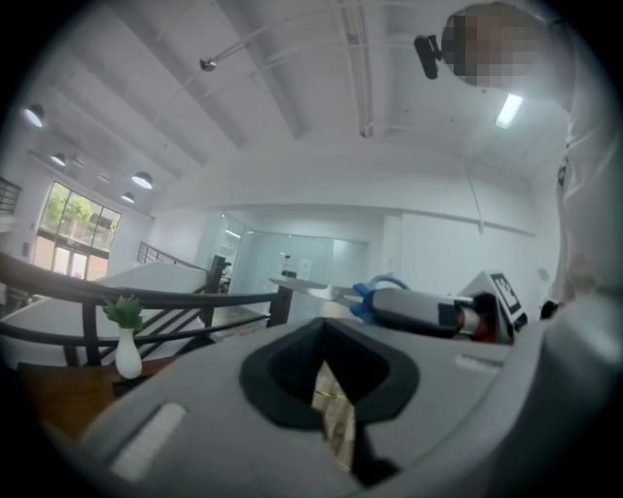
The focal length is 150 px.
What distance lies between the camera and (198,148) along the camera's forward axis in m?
2.764

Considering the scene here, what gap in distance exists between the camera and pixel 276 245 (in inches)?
173.63

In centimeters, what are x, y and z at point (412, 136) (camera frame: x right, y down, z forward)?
(148.9, -177.9, 182.5)

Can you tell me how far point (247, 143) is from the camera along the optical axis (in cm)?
279.7

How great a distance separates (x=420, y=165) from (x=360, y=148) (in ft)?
3.062

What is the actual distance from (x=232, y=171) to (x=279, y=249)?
8.142 feet

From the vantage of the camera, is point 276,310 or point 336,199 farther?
point 336,199

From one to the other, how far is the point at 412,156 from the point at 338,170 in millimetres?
1157

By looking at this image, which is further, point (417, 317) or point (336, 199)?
point (336, 199)

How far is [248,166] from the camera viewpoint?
2.569 meters

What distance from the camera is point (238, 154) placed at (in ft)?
9.349

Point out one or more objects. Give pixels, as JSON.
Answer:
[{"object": "scissors", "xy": [368, 289]}]

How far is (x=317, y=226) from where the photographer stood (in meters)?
4.175

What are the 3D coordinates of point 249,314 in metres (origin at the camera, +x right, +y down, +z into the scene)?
(-1.936, 1.891, 3.586)

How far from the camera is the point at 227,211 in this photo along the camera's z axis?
352.0cm

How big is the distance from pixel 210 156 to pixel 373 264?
5.230m

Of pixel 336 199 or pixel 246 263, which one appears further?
pixel 246 263

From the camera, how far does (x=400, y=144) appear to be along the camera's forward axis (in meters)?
1.883
